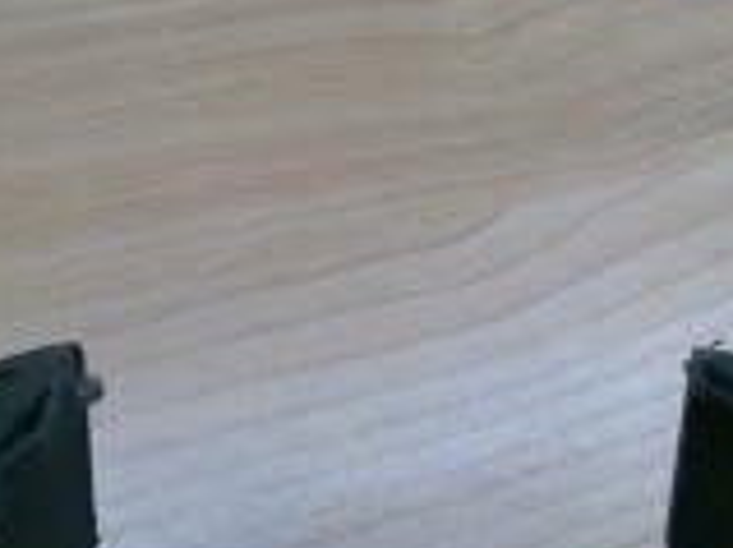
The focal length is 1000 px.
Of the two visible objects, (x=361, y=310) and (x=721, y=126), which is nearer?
(x=361, y=310)

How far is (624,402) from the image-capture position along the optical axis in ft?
0.567

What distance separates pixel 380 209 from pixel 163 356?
52mm

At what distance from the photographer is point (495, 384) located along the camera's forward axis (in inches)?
6.83

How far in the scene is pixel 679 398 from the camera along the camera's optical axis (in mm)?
174

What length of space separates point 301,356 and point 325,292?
14 mm

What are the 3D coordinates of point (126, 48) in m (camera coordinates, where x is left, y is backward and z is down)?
(0.052, -0.217, -0.048)

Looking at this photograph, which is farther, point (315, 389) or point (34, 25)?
point (34, 25)

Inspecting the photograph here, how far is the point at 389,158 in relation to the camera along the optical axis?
0.203 m

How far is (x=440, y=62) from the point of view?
0.220 m

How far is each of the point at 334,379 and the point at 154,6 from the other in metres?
0.104

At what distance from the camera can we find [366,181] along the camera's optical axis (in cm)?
19.9

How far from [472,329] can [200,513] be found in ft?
0.191

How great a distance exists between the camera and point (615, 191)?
0.661ft

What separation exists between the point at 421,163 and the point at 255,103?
0.122 ft

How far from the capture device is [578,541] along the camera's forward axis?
0.516 ft

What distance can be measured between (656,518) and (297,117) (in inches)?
4.12

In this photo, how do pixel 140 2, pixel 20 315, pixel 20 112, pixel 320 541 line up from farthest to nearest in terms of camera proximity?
pixel 140 2 → pixel 20 112 → pixel 20 315 → pixel 320 541

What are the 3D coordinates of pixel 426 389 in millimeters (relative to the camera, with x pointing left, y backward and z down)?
(-10, -172, 20)

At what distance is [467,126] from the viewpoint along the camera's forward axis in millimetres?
209

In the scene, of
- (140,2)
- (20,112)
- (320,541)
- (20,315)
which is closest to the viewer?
(320,541)

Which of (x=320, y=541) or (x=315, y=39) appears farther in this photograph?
(x=315, y=39)

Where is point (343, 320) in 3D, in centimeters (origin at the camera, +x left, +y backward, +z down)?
(0.4, -17.9, 0.8)
